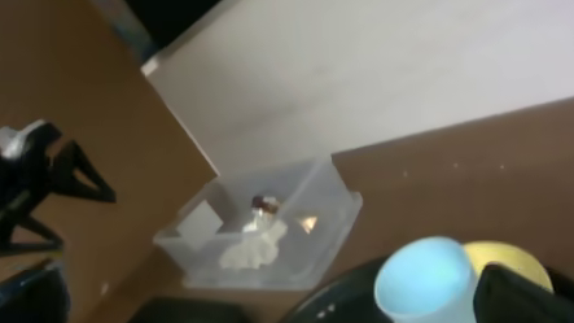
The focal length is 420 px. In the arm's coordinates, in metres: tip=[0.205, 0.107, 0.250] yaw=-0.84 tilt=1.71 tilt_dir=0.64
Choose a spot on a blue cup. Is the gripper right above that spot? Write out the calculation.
Blue cup: at (425, 293)
Spot straight below the gripper: below the image
Error right in the image ≈ 0.023 m
Error up in the image ≈ 0.219 m
Image right, in the arm's axes = (cos(yaw), sin(yaw)) = (cos(-0.84), sin(-0.84)) = (0.667, -0.745)
Image up, in the arm's axes = (-sin(yaw), cos(yaw)) = (0.745, 0.667)
Move = error right · image right + error up · image up = 0.023 · (0.667, -0.745) + 0.219 · (0.745, 0.667) = (0.178, 0.129) m
New position = tip + move = (0.205, 0.107) + (0.178, 0.129) = (0.383, 0.236) m
Distance to move = √(0.178² + 0.129²) = 0.220 m
Lined up (within 0.02 m)? 0.220 ≥ 0.02, so no
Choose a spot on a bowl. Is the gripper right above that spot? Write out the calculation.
Bowl: at (516, 256)
Spot straight below the gripper: below the image
Error right in the image ≈ 0.100 m
Error up in the image ≈ 0.217 m
Image right, in the arm's axes = (cos(yaw), sin(yaw)) = (cos(-0.84), sin(-0.84)) = (0.667, -0.745)
Image up, in the arm's axes = (-sin(yaw), cos(yaw)) = (0.745, 0.667)
Move = error right · image right + error up · image up = 0.100 · (0.667, -0.745) + 0.217 · (0.745, 0.667) = (0.228, 0.070) m
New position = tip + move = (0.205, 0.107) + (0.228, 0.070) = (0.433, 0.177) m
Distance to move = √(0.228² + 0.070²) = 0.239 m
Lined up (within 0.02 m)? 0.239 ≥ 0.02, so no
